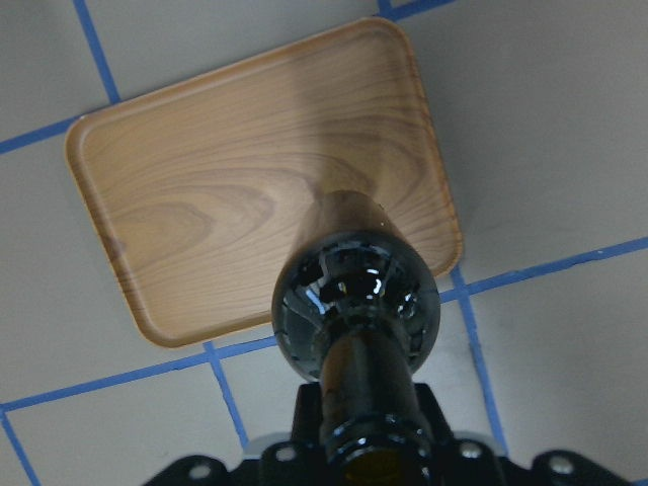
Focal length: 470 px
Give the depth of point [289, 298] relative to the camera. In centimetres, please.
19.7
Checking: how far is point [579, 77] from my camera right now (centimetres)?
38.0
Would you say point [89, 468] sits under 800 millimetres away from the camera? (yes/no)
Yes.
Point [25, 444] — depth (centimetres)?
48.9
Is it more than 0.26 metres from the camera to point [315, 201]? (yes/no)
Yes.
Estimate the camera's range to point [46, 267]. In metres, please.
0.443
